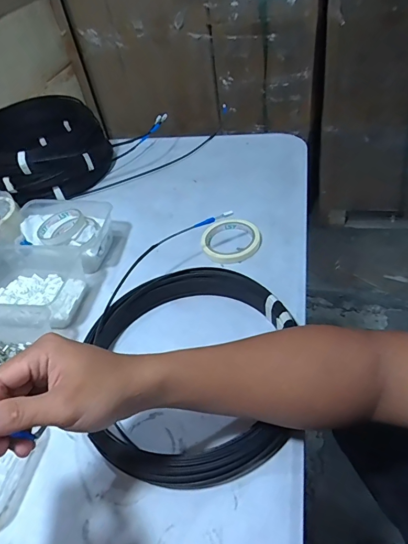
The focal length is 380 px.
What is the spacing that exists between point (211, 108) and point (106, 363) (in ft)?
4.324

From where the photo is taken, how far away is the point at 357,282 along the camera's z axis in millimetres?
1437

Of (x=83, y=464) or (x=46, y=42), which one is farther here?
(x=46, y=42)

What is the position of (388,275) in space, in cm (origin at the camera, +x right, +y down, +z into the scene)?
(68.0, 1.3, 142.4)

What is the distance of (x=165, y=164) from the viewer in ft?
2.810

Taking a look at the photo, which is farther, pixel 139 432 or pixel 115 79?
pixel 115 79

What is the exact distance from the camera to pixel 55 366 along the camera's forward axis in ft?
0.960

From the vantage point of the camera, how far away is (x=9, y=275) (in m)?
0.644

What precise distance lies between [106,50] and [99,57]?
0.141 ft

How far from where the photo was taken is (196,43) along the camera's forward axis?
1.277 m

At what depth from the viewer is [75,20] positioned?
4.277 ft

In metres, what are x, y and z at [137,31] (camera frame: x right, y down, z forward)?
(-0.224, -0.811, 1.288)

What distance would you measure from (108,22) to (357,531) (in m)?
1.661

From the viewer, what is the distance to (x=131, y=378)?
301mm

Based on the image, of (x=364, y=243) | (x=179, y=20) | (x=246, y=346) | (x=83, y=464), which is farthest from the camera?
(x=364, y=243)

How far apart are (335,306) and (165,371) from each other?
1.192 m

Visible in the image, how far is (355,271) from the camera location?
1461 millimetres

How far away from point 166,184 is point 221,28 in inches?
29.51

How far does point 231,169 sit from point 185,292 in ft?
1.103

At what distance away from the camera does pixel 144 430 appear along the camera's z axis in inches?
17.60

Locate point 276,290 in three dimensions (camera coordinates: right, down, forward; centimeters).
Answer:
(11.1, 2.8, 59.1)

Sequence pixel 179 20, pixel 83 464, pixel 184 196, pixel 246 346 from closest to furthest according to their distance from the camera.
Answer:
pixel 246 346, pixel 83 464, pixel 184 196, pixel 179 20

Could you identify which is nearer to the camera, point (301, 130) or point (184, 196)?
point (184, 196)
